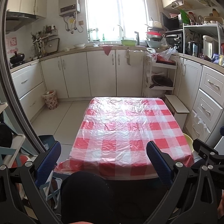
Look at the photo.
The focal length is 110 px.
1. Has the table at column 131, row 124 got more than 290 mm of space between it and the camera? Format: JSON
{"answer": true}
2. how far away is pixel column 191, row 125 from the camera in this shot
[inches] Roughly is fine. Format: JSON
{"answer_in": 33}
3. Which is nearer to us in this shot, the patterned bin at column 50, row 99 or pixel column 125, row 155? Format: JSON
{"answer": "pixel column 125, row 155"}
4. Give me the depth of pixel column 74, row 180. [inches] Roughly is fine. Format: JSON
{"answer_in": 8}
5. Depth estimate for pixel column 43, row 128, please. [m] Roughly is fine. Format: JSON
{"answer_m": 1.08}
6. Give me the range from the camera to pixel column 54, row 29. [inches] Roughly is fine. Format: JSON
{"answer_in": 49}
